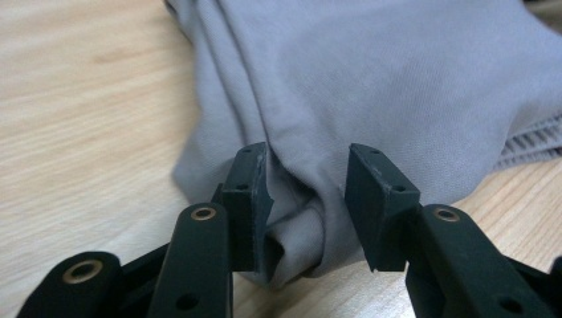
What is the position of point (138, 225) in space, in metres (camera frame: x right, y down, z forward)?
(-0.055, 0.026, 0.110)

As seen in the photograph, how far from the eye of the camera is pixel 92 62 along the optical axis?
14.8 centimetres

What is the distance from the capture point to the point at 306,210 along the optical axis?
0.319ft

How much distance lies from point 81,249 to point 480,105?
174 millimetres

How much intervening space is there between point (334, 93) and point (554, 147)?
12.3 cm

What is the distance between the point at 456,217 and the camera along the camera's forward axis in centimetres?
6.8

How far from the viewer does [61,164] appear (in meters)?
0.119

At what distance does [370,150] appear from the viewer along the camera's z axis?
0.093 metres

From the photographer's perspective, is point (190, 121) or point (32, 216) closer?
point (32, 216)

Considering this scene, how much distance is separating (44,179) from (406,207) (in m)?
0.134

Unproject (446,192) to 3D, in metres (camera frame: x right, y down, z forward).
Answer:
(0.061, 0.012, 0.105)

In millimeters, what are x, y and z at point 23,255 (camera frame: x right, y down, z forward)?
(-91, 34, 101)

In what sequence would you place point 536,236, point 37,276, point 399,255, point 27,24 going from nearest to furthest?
point 399,255
point 37,276
point 536,236
point 27,24

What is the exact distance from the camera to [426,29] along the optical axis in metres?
0.164

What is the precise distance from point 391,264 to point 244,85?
86mm

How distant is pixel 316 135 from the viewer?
11.1 centimetres

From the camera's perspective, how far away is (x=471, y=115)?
124 millimetres

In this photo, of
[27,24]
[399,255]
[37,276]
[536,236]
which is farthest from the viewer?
[27,24]

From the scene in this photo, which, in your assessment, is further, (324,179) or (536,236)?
(536,236)

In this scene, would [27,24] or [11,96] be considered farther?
[27,24]

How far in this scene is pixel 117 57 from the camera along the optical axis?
5.98 inches

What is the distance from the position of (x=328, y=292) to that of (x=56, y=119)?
138 mm
